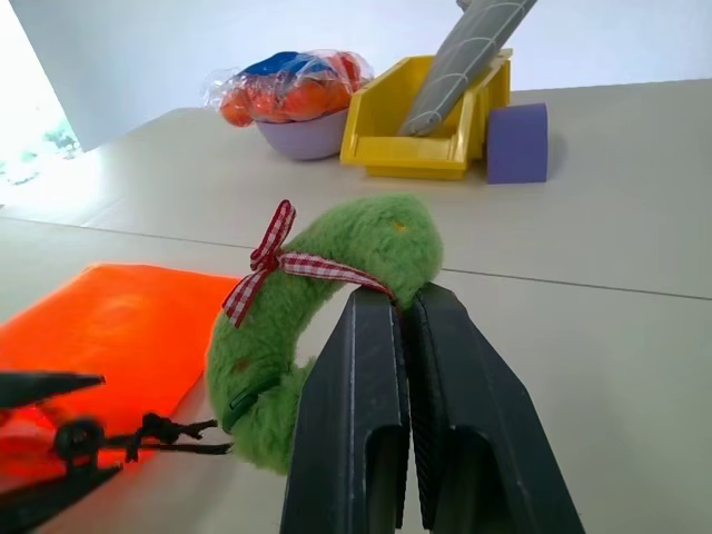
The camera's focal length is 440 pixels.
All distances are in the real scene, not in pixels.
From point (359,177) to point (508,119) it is 15.4cm.
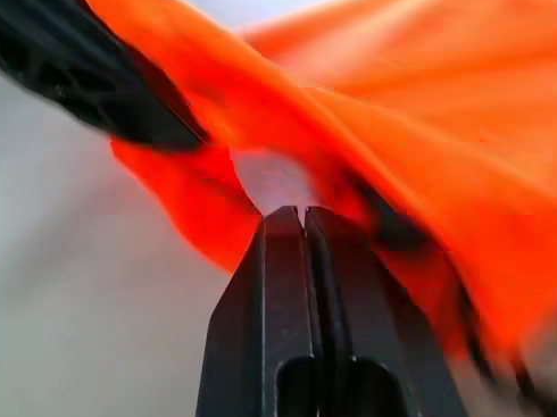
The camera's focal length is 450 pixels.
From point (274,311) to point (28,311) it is 8.2cm.
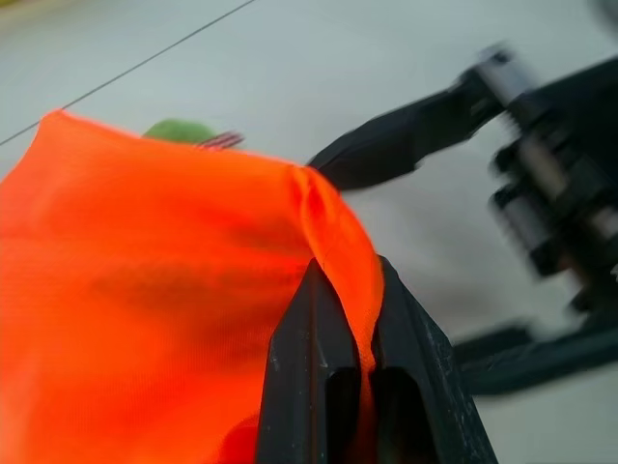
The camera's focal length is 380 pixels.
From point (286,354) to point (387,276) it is 2.5cm.
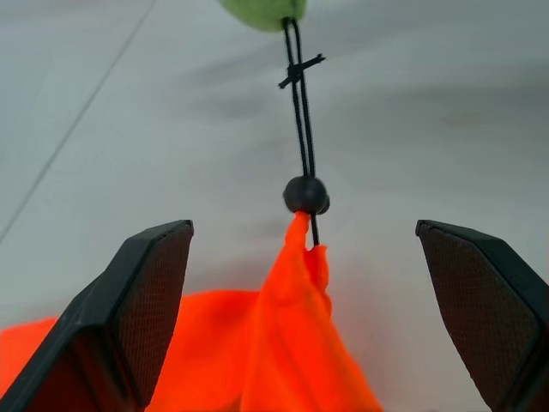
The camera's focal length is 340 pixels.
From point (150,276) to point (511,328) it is 7.1cm.
